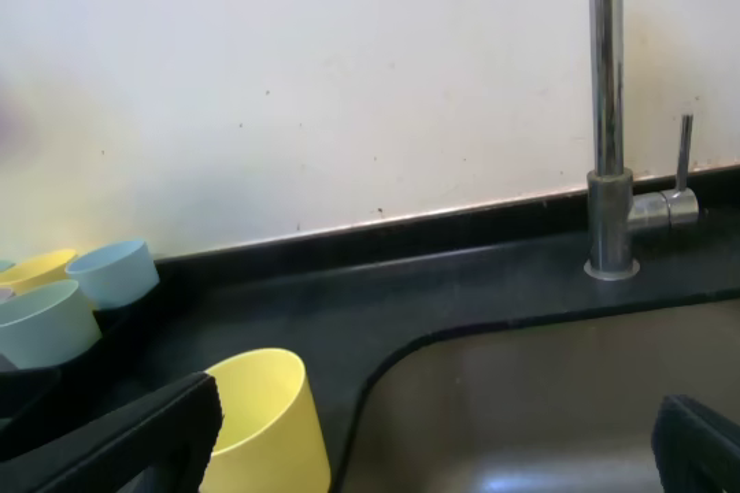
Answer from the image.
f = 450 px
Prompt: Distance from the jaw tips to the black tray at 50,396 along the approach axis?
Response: 18.1 centimeters

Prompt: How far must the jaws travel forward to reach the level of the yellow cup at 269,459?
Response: 7.1 centimeters

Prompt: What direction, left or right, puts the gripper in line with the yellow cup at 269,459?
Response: left

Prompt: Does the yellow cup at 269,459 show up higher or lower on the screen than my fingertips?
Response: lower

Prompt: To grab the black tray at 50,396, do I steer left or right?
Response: left

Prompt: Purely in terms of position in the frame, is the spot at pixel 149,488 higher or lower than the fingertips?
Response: lower

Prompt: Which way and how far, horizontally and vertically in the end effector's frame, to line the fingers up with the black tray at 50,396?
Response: left 31.1 centimeters / down 19.3 centimeters

